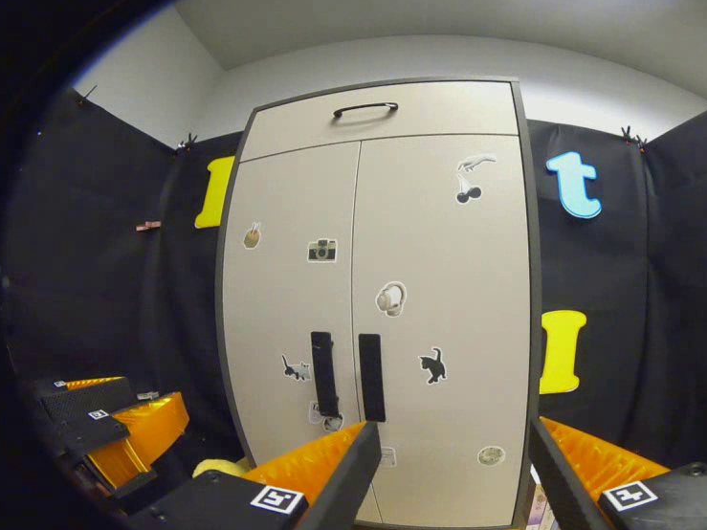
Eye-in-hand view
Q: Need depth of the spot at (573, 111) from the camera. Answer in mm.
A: ~932 millimetres.
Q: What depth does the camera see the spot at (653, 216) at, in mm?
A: ~708 millimetres.
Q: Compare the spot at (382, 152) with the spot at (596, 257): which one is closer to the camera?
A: The spot at (382, 152).
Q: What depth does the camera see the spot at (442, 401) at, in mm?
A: ~428 millimetres.
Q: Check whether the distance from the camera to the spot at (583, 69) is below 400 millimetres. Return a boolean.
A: False
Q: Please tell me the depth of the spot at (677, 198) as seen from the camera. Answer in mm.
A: ~564 millimetres.
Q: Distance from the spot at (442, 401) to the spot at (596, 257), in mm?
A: ~860 millimetres.
